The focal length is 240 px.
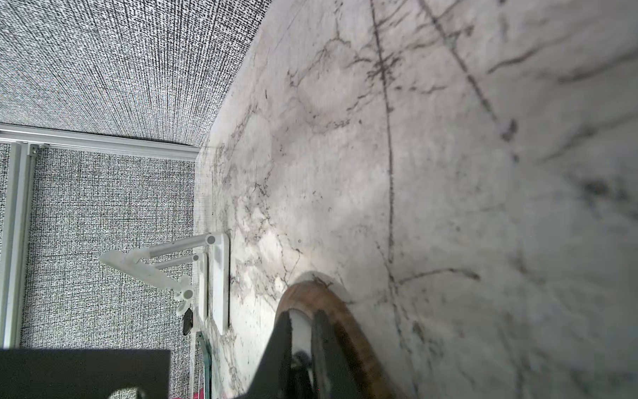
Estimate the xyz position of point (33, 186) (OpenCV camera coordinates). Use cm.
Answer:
(-74.8, -3.0, 56.6)

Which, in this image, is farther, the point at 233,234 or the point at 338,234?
the point at 233,234

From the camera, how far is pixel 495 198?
5.7 centimetres

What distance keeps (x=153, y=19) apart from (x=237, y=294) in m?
0.29

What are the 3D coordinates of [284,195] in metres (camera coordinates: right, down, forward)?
(-0.024, -0.003, 0.156)

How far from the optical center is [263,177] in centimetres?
18.9

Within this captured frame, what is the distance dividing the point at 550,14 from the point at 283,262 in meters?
0.15

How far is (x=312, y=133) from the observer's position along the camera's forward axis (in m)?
0.13

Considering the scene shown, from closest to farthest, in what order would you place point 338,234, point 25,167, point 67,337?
point 338,234
point 25,167
point 67,337

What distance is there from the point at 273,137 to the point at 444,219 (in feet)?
0.44

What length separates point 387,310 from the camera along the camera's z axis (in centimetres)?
8.3

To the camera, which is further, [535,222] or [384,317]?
[384,317]

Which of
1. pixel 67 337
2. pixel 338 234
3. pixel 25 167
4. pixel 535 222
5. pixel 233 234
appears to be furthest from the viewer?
pixel 67 337

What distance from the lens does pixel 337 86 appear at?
109 mm

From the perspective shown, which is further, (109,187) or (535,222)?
(109,187)

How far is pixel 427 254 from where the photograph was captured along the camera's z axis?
0.07 metres

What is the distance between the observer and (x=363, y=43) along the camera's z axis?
9.5cm

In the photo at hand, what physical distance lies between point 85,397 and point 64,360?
15mm

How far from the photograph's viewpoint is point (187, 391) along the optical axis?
716 mm

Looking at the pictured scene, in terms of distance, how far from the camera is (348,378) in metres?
0.07

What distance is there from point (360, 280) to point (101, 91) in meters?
0.56

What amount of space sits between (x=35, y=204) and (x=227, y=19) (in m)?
0.75

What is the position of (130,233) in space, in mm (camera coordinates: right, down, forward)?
(-561, 93, 667)
